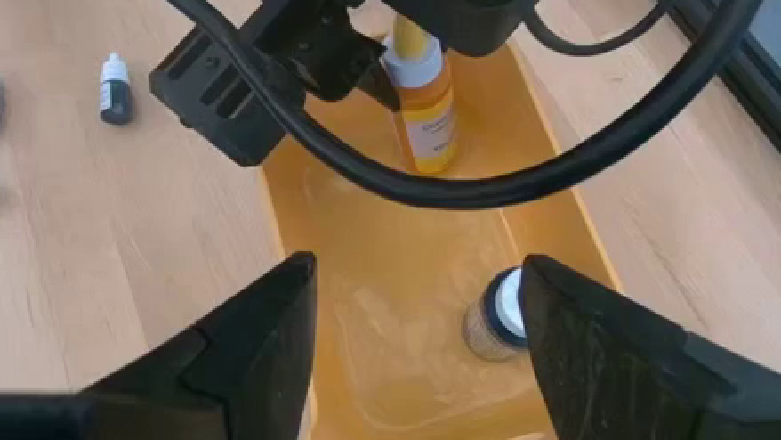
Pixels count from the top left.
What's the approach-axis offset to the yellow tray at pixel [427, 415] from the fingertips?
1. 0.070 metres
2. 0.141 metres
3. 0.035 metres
2
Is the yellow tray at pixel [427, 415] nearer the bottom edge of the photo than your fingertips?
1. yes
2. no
1
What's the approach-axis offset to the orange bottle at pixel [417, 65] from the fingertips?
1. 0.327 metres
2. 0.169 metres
2
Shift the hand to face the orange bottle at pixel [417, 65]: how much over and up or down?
Right 0.015 metres, then up 0.017 metres
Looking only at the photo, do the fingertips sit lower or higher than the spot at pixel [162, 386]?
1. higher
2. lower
1
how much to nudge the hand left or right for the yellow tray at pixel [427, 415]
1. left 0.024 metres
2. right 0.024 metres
2
